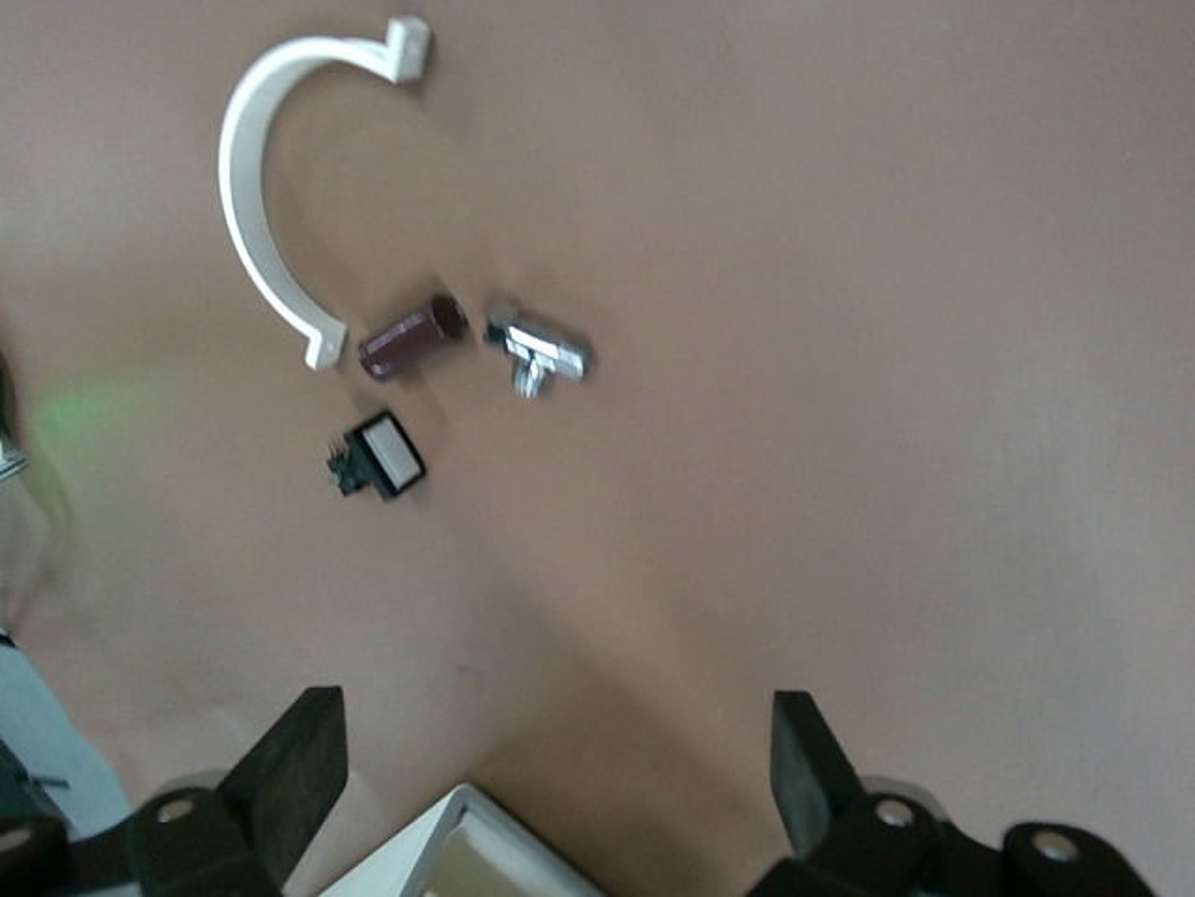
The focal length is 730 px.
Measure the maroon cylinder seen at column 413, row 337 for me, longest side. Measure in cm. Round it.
7 cm
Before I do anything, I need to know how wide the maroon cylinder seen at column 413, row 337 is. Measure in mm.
26 mm
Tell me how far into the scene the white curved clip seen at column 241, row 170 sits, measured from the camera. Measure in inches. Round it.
16 in
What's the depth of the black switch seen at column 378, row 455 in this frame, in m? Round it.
0.44 m
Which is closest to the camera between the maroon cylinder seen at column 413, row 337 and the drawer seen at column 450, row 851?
the maroon cylinder
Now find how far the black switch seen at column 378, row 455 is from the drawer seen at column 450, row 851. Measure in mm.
335 mm
